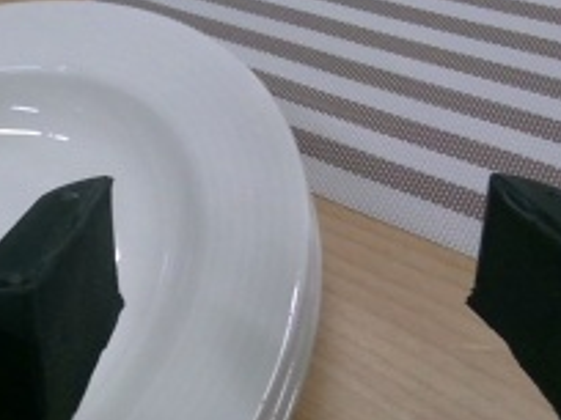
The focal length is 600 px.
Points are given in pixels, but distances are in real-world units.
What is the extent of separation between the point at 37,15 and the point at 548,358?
0.655 feet

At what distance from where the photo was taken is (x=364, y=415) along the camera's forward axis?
0.169m

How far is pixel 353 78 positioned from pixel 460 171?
64 millimetres

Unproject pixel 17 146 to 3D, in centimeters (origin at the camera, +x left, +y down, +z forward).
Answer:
(9.3, -2.2, 20.6)

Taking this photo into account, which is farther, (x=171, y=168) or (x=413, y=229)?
(x=413, y=229)

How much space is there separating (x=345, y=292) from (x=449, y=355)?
1.41 inches

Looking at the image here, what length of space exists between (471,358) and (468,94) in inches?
4.32

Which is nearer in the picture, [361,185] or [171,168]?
[171,168]

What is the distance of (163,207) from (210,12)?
0.486 feet

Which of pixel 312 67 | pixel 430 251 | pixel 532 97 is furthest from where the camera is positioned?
pixel 312 67

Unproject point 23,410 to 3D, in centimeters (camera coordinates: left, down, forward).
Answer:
(3.0, 2.4, 7.0)

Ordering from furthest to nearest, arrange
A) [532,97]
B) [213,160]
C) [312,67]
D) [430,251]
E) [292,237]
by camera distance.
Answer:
[312,67], [532,97], [430,251], [213,160], [292,237]

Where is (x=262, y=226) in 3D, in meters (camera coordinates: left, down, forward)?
(0.005, 0.004, 0.150)

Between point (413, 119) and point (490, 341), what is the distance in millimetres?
92

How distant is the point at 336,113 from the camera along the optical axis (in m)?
0.239

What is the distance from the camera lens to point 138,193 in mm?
186

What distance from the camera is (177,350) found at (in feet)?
0.450

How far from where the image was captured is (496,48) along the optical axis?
25.3cm

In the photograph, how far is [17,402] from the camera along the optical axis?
70mm

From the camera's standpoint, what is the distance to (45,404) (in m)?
0.071

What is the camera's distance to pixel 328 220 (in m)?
0.209

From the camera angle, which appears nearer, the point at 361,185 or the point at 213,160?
the point at 213,160

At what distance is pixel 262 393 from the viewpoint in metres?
0.124
